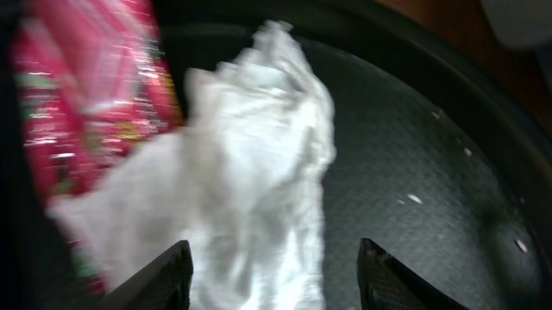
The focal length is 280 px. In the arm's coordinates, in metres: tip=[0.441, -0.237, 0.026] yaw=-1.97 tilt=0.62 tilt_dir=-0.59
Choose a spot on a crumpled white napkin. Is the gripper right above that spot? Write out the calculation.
Crumpled white napkin: at (251, 173)
Going straight down, the gripper lands at: (267, 244)
Gap right in the picture ≈ -0.008 m
Gap up in the picture ≈ 0.028 m
Picture right, in the arm's axes = (cos(yaw), sin(yaw)) = (cos(-1.97), sin(-1.97)) = (-0.389, -0.921)
Picture up, in the arm's axes = (-sin(yaw), cos(yaw)) = (0.921, -0.389)
Move = gap right × picture right + gap up × picture up = -0.008 × (-0.389, -0.921) + 0.028 × (0.921, -0.389) = (0.029, -0.004) m
Goal = tip + move = (0.441, -0.237) + (0.029, -0.004) = (0.470, -0.241) m
Length of the move = √(0.029² + (-0.004)²) = 0.029 m
Lined up (within 0.02 m)? 0.029 ≥ 0.02, so no
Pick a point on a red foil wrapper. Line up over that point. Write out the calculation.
Red foil wrapper: at (87, 103)
Going straight down, the gripper lands at: (267, 244)
Gap right in the picture ≈ -0.069 m
Gap up in the picture ≈ 0.052 m
Picture right, in the arm's axes = (cos(yaw), sin(yaw)) = (cos(-1.97), sin(-1.97)) = (-0.389, -0.921)
Picture up, in the arm's axes = (-sin(yaw), cos(yaw)) = (0.921, -0.389)
Move = gap right × picture right + gap up × picture up = -0.069 × (-0.389, -0.921) + 0.052 × (0.921, -0.389) = (0.075, 0.043) m
Goal = tip + move = (0.441, -0.237) + (0.075, 0.043) = (0.516, -0.194) m
Length of the move = √(0.075² + 0.043²) = 0.086 m
Already lined up (within 0.02 m)? 0.086 ≥ 0.02, so no
